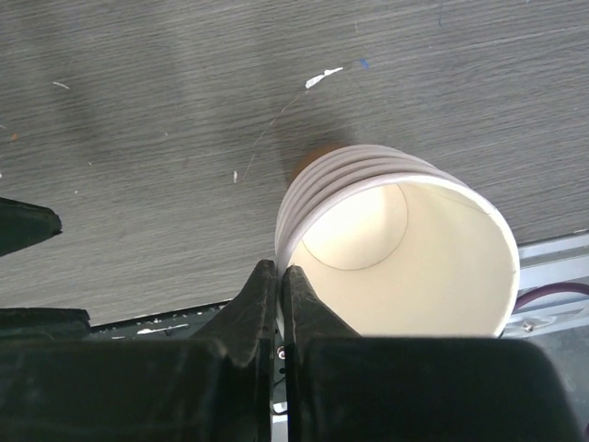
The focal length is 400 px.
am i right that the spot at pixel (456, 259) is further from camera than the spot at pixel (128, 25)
nope
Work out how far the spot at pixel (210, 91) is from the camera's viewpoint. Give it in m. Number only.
0.26
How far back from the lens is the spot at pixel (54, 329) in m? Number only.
0.14
